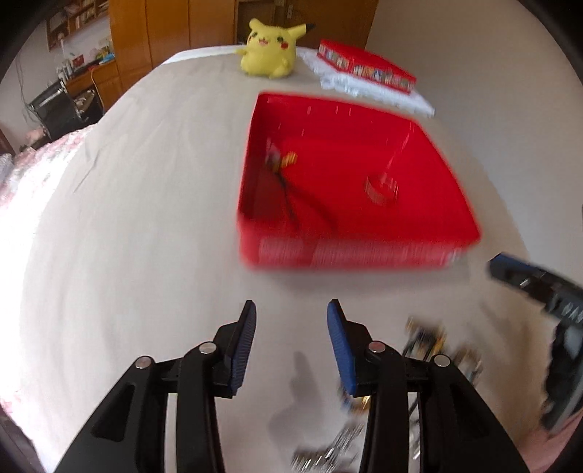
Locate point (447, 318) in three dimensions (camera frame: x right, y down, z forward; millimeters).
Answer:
(179, 82, 201)

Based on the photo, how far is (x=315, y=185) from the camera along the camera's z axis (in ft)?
0.86

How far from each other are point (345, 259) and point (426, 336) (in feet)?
0.39

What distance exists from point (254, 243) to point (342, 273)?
96 mm

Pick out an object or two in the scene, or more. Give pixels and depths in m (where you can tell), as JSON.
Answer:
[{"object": "thin silver bangle", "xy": [381, 187]}, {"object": "red box", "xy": [364, 67], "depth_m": 0.411}, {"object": "gold charm", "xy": [289, 159], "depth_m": 0.275}, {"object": "red tray", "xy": [364, 250], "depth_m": 0.179}, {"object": "yellow plush toy", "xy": [271, 49]}]

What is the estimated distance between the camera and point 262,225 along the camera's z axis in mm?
147

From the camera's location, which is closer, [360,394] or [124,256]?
[360,394]

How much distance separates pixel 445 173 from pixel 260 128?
0.25 meters

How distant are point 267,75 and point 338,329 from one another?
0.56 m

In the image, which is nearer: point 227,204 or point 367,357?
point 367,357

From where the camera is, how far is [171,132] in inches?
11.16

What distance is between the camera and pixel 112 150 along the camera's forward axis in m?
0.26

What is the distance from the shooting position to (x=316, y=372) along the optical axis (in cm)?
16.7

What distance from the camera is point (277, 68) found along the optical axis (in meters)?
0.39

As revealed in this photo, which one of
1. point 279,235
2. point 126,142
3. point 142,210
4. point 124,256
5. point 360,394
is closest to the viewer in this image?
point 360,394

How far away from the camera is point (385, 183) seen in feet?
0.94

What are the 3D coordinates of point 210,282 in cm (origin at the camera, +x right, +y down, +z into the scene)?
(-7.4, 3.2, 19.1)

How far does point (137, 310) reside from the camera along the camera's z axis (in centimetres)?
16.7
